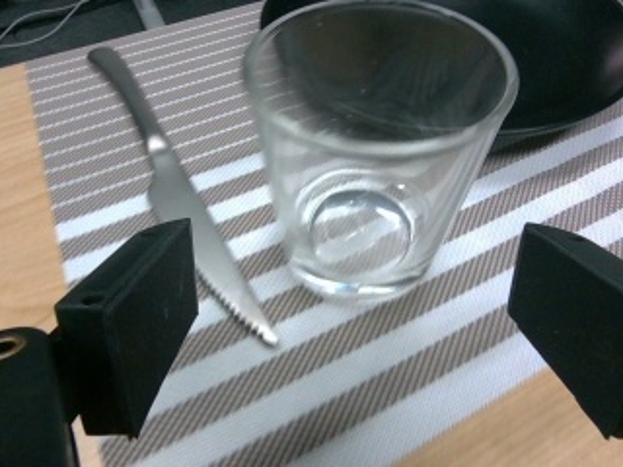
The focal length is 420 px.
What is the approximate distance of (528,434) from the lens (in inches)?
5.36

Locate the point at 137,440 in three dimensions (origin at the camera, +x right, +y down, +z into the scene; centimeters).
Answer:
(-5.7, 6.8, 13.8)

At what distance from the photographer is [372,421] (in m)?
0.140

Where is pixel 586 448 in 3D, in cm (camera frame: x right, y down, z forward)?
(8.8, 6.9, 13.4)

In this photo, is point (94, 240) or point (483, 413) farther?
point (94, 240)

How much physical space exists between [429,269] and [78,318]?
13.7 centimetres

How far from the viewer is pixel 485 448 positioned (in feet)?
0.440

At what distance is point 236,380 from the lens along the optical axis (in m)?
0.149

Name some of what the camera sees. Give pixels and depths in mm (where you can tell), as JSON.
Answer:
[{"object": "knife", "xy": [180, 199], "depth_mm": 196}, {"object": "glass", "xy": [380, 146]}]

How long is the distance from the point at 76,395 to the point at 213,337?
91 millimetres

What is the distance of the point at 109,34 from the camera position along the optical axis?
53.75 inches

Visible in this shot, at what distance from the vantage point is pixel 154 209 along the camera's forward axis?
19.4 cm

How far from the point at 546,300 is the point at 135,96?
232mm

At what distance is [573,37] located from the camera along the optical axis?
9.75 inches

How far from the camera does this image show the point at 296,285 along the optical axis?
0.560 ft

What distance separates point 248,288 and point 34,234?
0.105 meters

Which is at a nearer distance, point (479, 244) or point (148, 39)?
point (479, 244)
